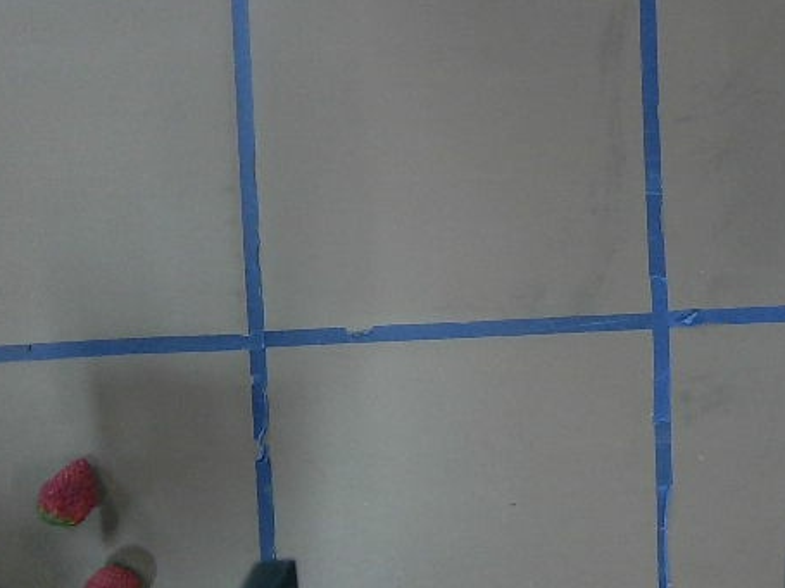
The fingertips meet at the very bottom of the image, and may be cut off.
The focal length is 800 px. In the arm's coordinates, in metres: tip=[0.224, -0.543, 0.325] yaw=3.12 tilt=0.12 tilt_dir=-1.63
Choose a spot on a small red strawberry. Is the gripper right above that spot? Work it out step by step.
Small red strawberry: pixel (66, 499)
Spot straight below the gripper: (501, 391)
Offset right in the picture ≈ -0.251 m
Offset up in the picture ≈ -0.053 m
Picture right, in the arm's axes = (cos(yaw), sin(yaw)) = (cos(3.12), sin(3.12)) = (-1.000, 0.022)
Picture up, in the arm's axes = (-sin(yaw), cos(yaw)) = (-0.022, -1.000)
Move = offset right * picture right + offset up * picture up = -0.251 * (-1.000, 0.022) + (-0.053) * (-0.022, -1.000) = (0.252, 0.047) m
New position = tip + move = (0.224, -0.543) + (0.252, 0.047) = (0.476, -0.496) m
Distance to move = sqrt(0.252^2 + 0.047^2) = 0.256 m
Lined up (within 0.02 m)? 0.256 >= 0.02, so no
